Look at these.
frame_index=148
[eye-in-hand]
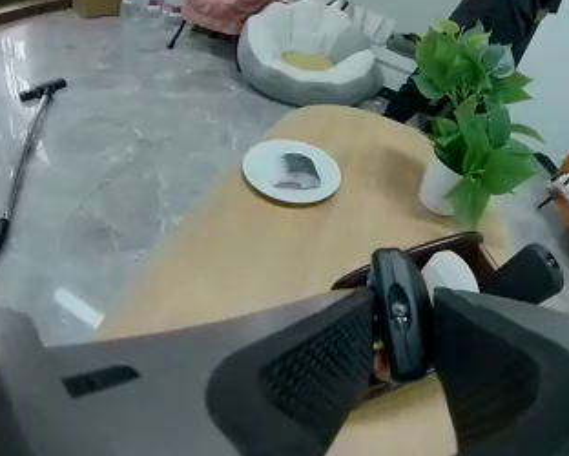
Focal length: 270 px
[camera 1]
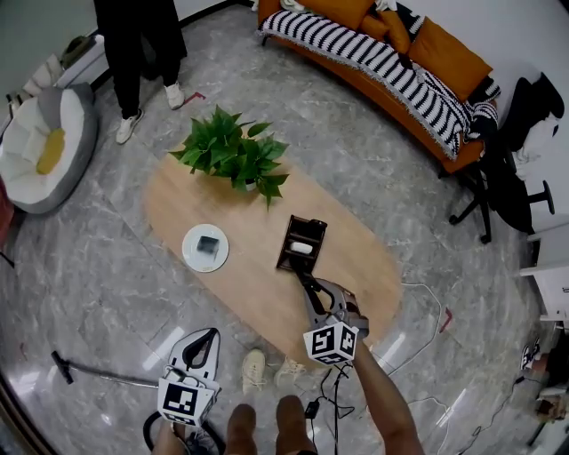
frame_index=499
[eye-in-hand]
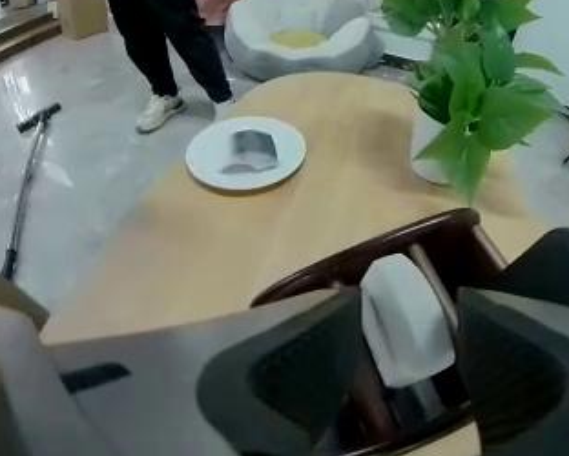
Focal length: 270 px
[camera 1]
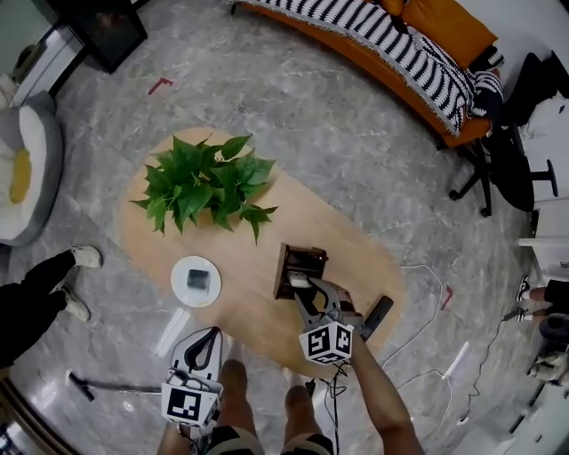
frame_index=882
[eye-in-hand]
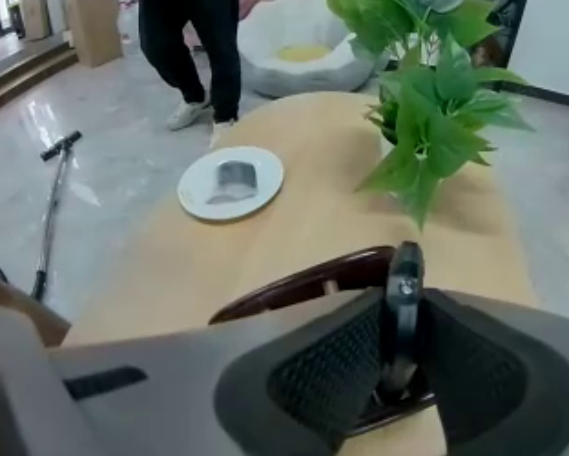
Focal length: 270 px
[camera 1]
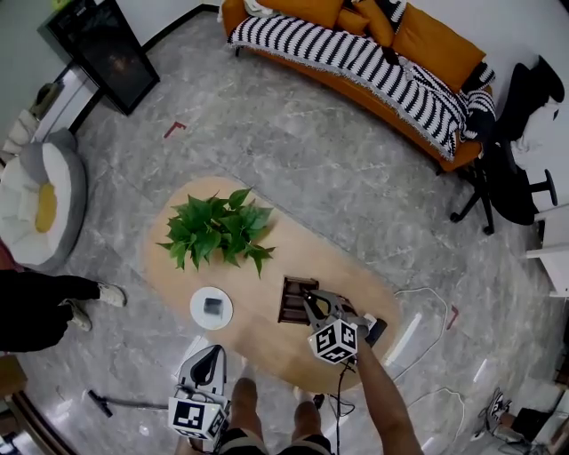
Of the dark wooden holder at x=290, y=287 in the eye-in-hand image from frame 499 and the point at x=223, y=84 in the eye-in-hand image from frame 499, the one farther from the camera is the point at x=223, y=84 in the eye-in-hand image from frame 499.
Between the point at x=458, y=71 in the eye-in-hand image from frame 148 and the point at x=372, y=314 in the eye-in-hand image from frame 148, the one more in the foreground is the point at x=372, y=314 in the eye-in-hand image from frame 148.
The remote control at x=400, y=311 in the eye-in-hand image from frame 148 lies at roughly 10.4 cm from the camera.
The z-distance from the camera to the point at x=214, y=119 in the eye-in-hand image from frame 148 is 136.9 cm.
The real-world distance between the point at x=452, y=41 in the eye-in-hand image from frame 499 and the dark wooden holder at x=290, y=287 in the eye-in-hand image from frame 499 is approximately 30.7 cm.
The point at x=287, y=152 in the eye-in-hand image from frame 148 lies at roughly 45.4 cm from the camera.
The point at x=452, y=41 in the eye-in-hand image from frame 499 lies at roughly 22.2 cm from the camera.
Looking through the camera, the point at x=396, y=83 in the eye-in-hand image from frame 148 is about 186.1 cm away.
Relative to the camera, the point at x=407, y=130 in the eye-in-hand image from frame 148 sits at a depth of 64.1 cm.
